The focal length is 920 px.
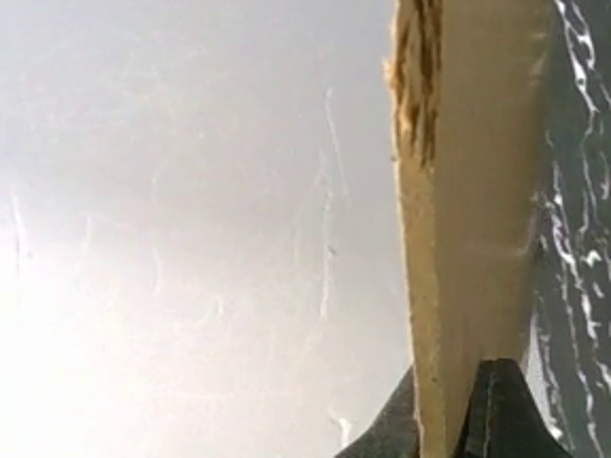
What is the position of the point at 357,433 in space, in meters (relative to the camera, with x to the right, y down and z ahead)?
(0.038, 0.144, 0.650)

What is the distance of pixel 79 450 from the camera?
61.6 cm

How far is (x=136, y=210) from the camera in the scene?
25.09 inches

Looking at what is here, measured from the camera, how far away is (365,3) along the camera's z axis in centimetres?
68.3

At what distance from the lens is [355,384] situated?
2.143ft

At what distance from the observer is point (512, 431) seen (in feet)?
0.341

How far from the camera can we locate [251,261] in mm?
648

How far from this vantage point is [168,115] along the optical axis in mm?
647

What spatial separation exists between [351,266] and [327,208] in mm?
43

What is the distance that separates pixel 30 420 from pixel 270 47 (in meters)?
0.289

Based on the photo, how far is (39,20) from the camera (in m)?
0.637

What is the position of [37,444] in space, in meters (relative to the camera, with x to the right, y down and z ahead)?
(-0.161, 0.135, 0.612)

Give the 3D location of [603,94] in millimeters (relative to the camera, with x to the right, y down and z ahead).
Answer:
(170, -78, 508)

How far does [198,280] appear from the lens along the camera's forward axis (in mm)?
640

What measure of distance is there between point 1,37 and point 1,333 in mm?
185

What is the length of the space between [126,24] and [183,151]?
9.0 centimetres
